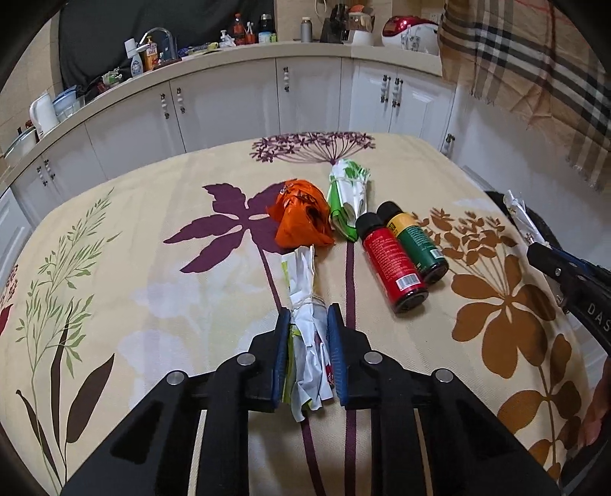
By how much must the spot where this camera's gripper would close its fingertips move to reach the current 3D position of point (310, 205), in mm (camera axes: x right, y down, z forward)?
(1, -66, 12)

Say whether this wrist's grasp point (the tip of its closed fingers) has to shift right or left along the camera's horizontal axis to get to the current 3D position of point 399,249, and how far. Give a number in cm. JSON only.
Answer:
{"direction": "right", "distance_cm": 5.5}

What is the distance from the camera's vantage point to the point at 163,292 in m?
0.140

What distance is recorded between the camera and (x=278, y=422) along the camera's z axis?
9.3 cm

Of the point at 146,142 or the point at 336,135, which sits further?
the point at 146,142

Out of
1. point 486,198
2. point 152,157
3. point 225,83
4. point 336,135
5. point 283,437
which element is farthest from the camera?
point 152,157

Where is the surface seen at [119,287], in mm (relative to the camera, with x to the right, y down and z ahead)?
(-150, 25, 140)

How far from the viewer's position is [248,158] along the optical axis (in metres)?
0.257

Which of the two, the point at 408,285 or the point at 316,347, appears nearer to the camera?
the point at 316,347

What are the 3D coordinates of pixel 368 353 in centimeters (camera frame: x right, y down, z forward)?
(2.1, 3.5, 7.7)

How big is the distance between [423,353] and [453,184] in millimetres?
204

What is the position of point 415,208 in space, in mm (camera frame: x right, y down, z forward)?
(97, -44, 195)

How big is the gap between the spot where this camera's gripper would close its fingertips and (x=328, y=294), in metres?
0.020

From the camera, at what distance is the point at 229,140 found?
2.975ft

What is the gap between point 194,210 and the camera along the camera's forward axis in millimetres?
197

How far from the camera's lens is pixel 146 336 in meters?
0.118

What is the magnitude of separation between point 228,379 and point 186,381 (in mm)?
15

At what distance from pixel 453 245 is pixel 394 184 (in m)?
0.089

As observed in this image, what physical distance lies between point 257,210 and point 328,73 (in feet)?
3.229

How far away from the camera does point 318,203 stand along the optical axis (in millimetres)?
146

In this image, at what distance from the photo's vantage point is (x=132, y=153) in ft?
2.407

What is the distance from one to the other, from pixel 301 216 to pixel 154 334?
0.394 ft

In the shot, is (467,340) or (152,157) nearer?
(467,340)

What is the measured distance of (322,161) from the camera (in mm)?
247

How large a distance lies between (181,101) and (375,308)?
1013 mm

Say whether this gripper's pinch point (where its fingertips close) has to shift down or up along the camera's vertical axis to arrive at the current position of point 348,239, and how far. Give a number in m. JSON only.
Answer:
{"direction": "up", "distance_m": 0.047}

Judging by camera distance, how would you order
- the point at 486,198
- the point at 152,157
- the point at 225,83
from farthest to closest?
the point at 152,157, the point at 225,83, the point at 486,198
